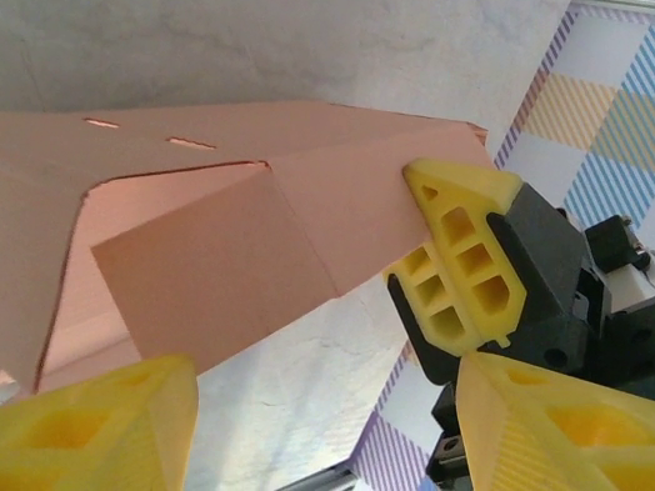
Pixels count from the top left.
Fingertips to the paper box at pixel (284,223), what's the distance?
A) 4.3 cm
B) 7.8 cm

A

